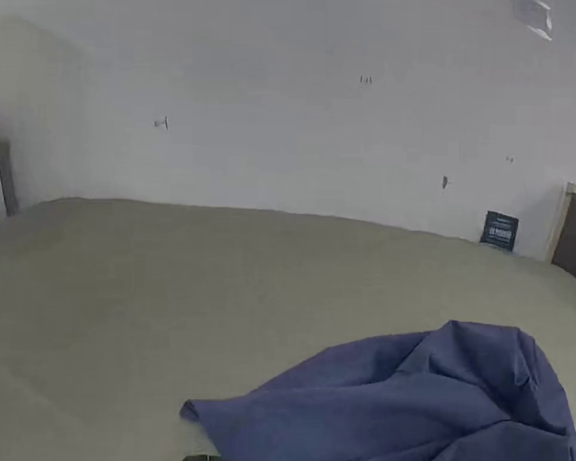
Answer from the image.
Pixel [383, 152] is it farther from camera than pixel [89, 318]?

Yes.

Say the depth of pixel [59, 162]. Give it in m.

About 1.039 m from the camera.

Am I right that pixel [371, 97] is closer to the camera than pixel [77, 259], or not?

No.

